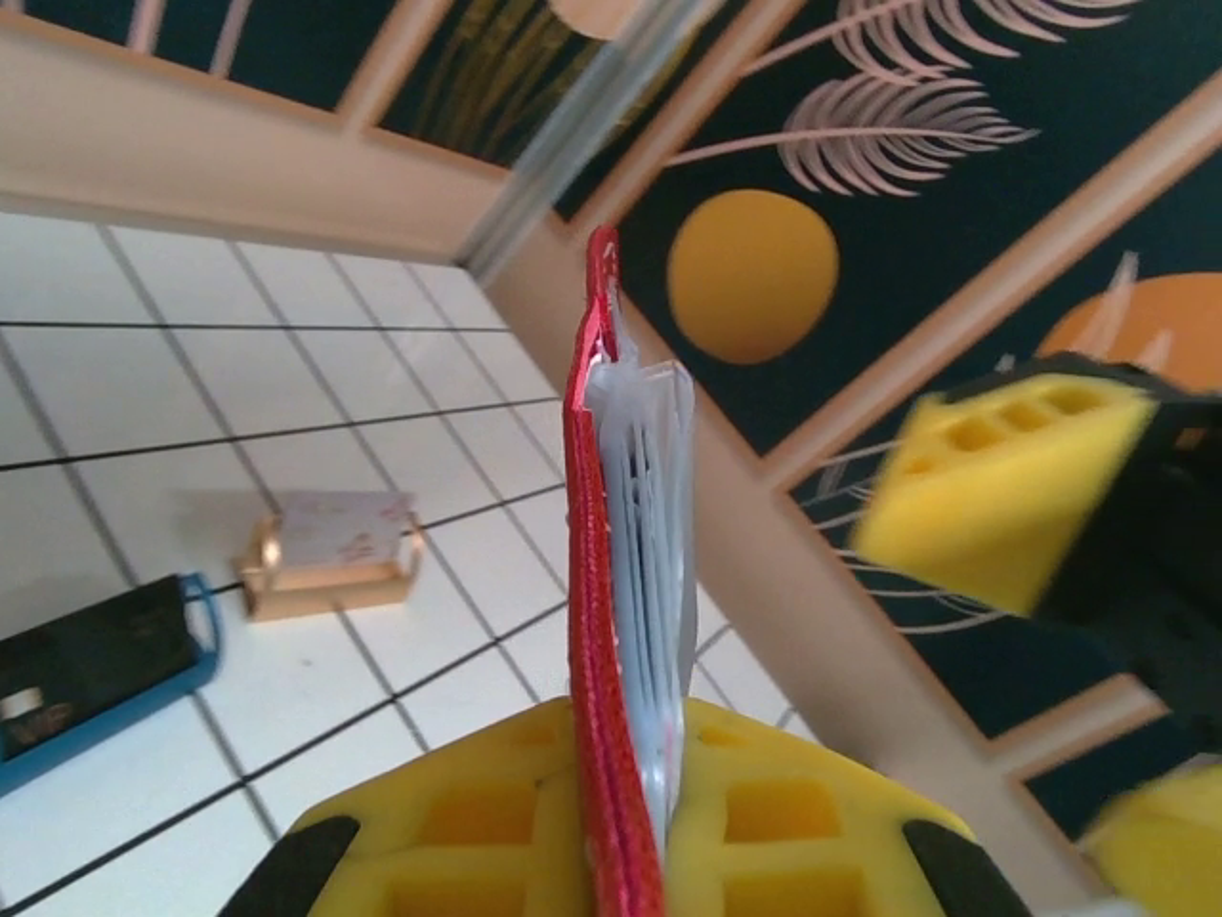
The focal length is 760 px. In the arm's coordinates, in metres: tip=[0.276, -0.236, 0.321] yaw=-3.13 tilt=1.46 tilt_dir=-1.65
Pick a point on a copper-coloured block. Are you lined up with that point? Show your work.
Copper-coloured block: at (331, 558)
Where the gripper would land if lowered vertically: below the picture
Offset right in the picture ≈ 0.009 m
Offset up in the picture ≈ 0.280 m
Picture right, in the arm's axes = (cos(yaw), sin(yaw)) = (cos(-3.13), sin(-3.13)) = (-1.000, -0.012)
Picture up, in the arm's axes = (-sin(yaw), cos(yaw)) = (0.012, -1.000)
Move = offset right × picture right + offset up × picture up = 0.009 × (-1.000, -0.012) + 0.280 × (0.012, -1.000) = (-0.006, -0.280) m
Goal = tip + move = (0.276, -0.236) + (-0.006, -0.280) = (0.270, -0.516) m
Distance to move = √((-0.006)² + (-0.280)²) = 0.280 m
Lined up (within 0.02 m)? 0.280 ≥ 0.02, so no
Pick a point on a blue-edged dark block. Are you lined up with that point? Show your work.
Blue-edged dark block: at (96, 669)
Where the gripper would land if lowered vertically: below the picture
Offset right in the picture ≈ -0.062 m
Offset up in the picture ≈ 0.154 m
Picture right, in the arm's axes = (cos(yaw), sin(yaw)) = (cos(-3.13), sin(-3.13)) = (-1.000, -0.012)
Picture up, in the arm's axes = (-sin(yaw), cos(yaw)) = (0.012, -1.000)
Move = offset right × picture right + offset up × picture up = -0.062 × (-1.000, -0.012) + 0.154 × (0.012, -1.000) = (0.064, -0.153) m
Goal = tip + move = (0.276, -0.236) + (0.064, -0.153) = (0.340, -0.389) m
Distance to move = √(0.064² + (-0.153)²) = 0.166 m
Lined up (within 0.02 m)? 0.166 ≥ 0.02, so no
